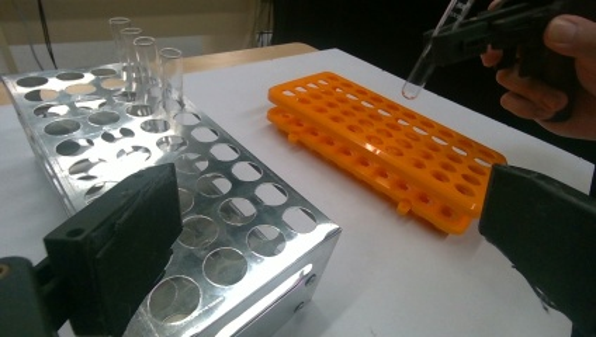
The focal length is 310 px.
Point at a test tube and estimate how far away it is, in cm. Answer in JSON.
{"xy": [170, 54], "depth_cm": 20.9}
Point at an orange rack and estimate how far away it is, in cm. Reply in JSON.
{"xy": [420, 163], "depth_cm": 28.2}
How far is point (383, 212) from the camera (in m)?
0.289
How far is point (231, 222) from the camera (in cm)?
15.4
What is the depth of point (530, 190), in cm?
7.4
